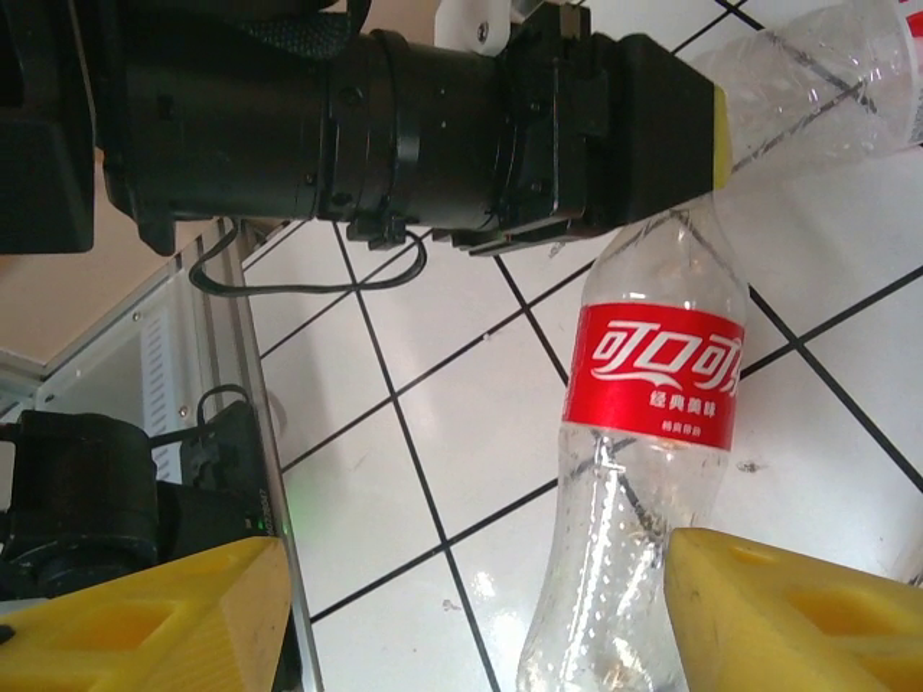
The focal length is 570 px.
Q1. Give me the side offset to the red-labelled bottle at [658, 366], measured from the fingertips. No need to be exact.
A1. Right: 0.07 m

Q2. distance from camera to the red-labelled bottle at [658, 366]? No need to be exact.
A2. 0.20 m

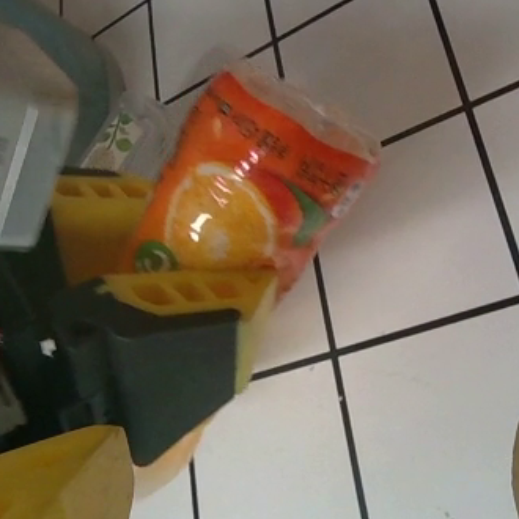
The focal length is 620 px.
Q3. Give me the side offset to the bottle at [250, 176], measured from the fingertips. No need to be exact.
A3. Left: 0.02 m

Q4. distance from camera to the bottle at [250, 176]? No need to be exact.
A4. 0.18 m

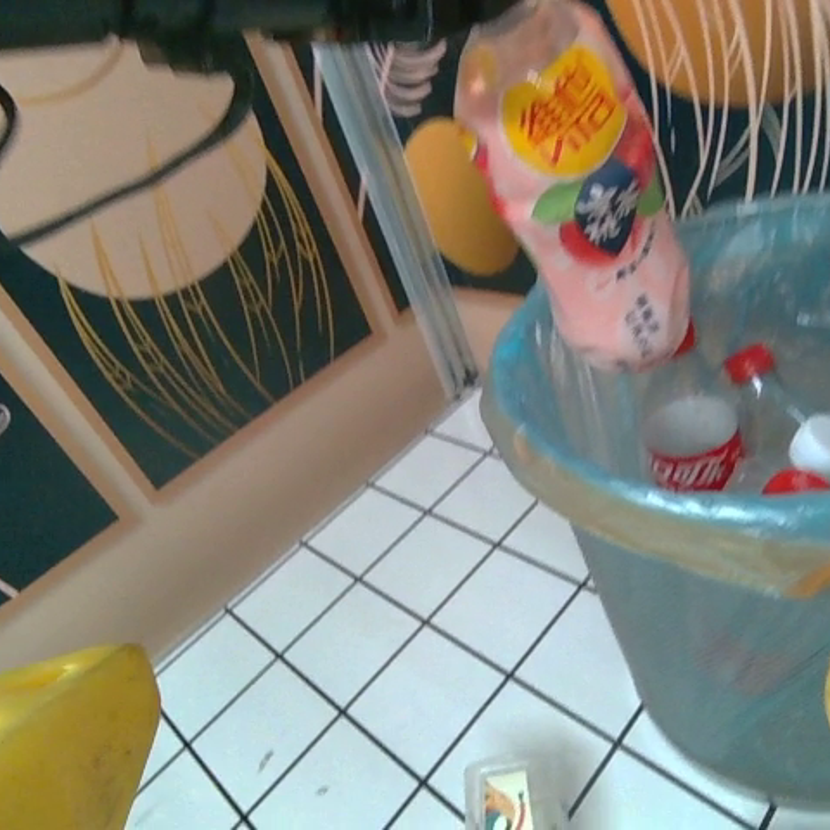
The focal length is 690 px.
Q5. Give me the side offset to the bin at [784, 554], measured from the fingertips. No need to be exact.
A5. Right: 0.10 m

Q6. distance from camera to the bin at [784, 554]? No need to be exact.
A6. 0.23 m

